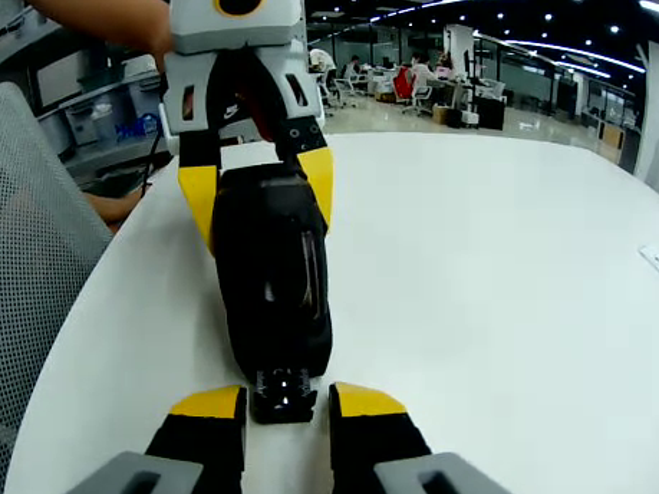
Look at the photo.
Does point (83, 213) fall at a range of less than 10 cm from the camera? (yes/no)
no
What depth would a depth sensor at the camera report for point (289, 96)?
~16.3 cm
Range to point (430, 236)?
~24.6 cm
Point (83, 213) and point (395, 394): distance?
~29.5 cm
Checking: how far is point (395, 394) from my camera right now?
~13.1 cm
